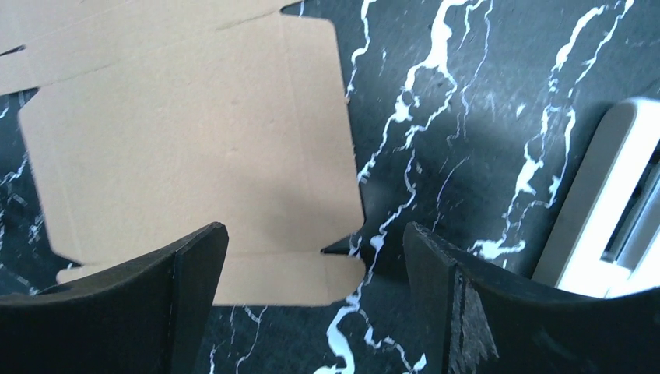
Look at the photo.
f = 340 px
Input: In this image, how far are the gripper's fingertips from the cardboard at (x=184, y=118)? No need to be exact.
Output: 11 cm, roughly.
